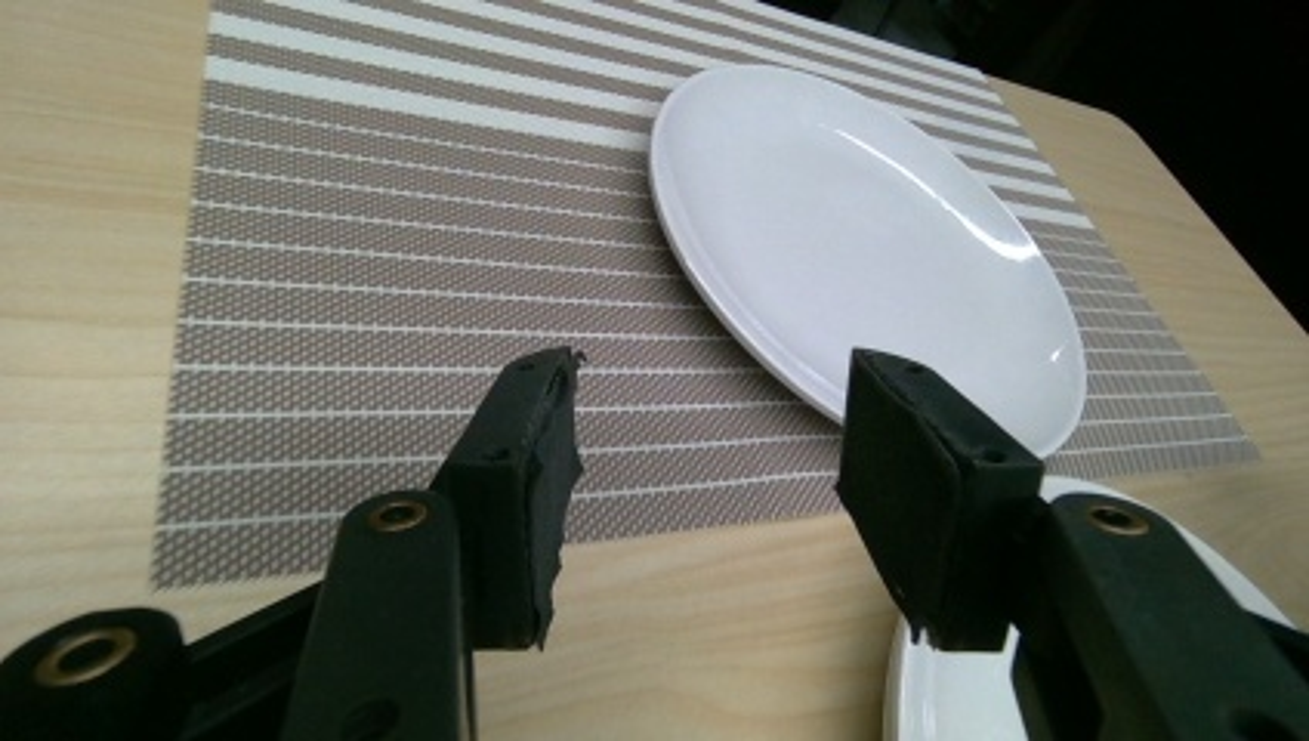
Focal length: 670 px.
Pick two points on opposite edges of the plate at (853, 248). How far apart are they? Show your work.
Physical size ≈ 19.7 cm
Edge pixels: (674, 90), (1057, 444)
Size in the image = √((1057 - 674)² + (444 - 90)²) = 522 px
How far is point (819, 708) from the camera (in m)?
0.173
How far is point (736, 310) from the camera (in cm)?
21.3
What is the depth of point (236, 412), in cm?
15.5
